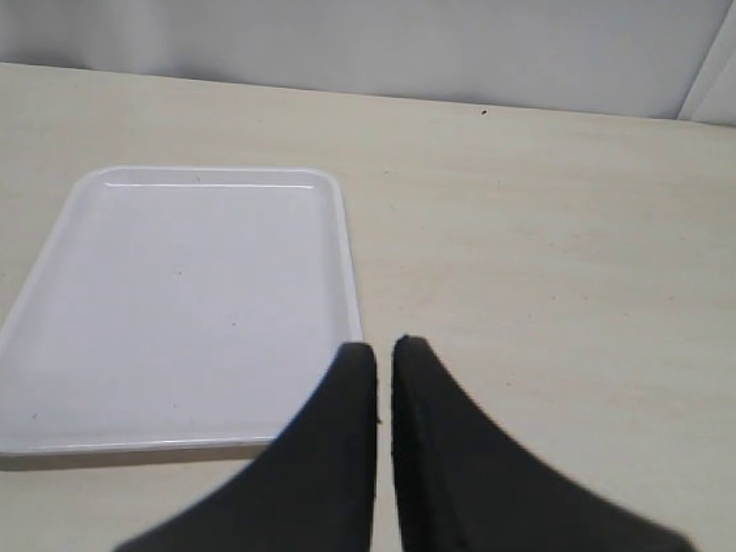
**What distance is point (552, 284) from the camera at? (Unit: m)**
0.454

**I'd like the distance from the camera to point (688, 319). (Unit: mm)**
436

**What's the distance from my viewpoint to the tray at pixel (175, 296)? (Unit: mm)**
410

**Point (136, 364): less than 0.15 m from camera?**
no

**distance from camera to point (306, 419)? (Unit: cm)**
8.6

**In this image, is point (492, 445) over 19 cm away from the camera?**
no

